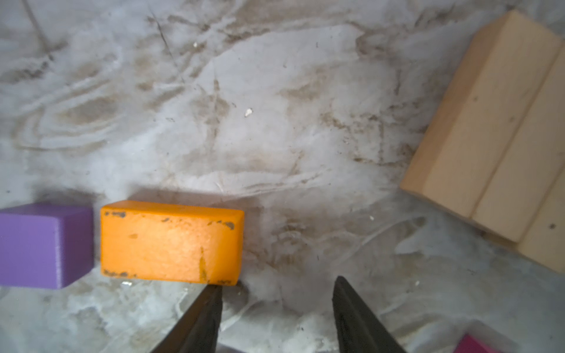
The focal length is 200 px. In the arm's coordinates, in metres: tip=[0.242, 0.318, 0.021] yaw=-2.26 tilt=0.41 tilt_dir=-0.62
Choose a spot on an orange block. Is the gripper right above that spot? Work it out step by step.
Orange block: pixel (171, 243)
Spot straight below the gripper: (276, 281)
Offset right in the image: about -0.042 m
Offset up in the image: about 0.025 m
Image right, in the arm's axes = (cos(yaw), sin(yaw)) = (cos(-2.26), sin(-2.26)) = (-0.636, -0.772)
Image up, in the arm's axes = (-sin(yaw), cos(yaw)) = (0.772, -0.636)
Move = offset right * image right + offset up * image up = -0.042 * (-0.636, -0.772) + 0.025 * (0.772, -0.636) = (0.046, 0.017) m
Target = tip + move = (0.242, 0.318) + (0.046, 0.017) = (0.288, 0.335) m
Distance to move = sqrt(0.046^2 + 0.017^2) = 0.049 m
Lined up (within 0.02 m)? 0.049 >= 0.02, so no
